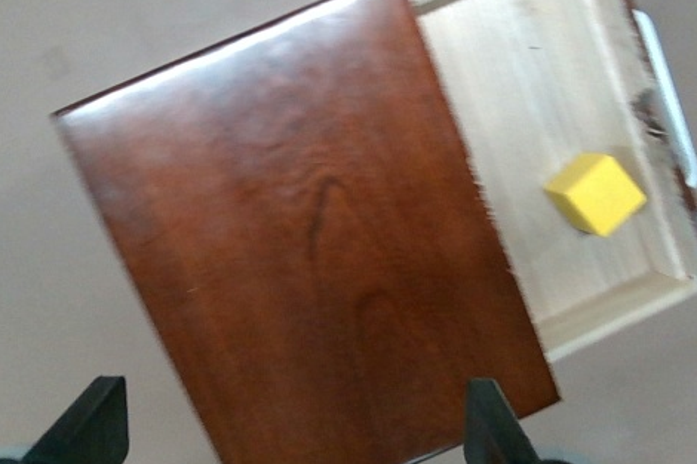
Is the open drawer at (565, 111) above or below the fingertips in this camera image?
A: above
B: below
A: above

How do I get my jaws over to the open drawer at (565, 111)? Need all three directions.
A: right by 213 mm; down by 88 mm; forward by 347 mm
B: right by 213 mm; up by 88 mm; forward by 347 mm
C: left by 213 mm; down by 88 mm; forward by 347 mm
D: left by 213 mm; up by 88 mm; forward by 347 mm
B: right by 213 mm; up by 88 mm; forward by 347 mm

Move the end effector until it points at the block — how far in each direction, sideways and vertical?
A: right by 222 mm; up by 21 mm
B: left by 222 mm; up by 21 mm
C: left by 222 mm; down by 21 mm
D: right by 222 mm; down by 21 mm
A: right by 222 mm; up by 21 mm

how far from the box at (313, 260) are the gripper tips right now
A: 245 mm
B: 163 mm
A: 245 mm

